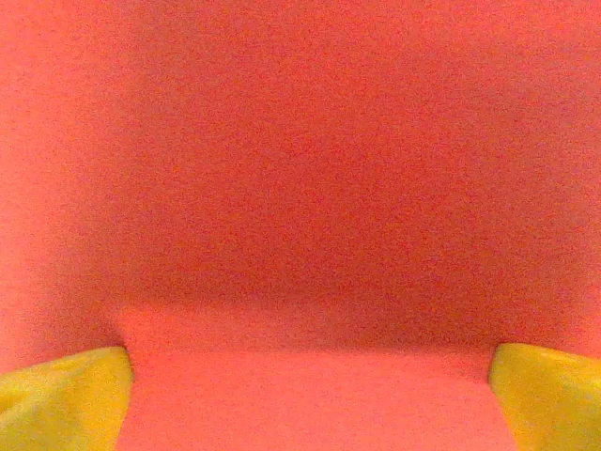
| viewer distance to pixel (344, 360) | 9.1 cm |
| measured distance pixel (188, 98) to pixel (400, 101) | 3.9 cm |
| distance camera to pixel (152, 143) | 7.2 cm |
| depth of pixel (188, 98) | 6.8 cm |
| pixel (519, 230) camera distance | 7.7 cm |
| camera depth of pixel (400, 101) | 6.8 cm |
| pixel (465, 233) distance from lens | 7.7 cm |
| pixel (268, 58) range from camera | 6.6 cm |
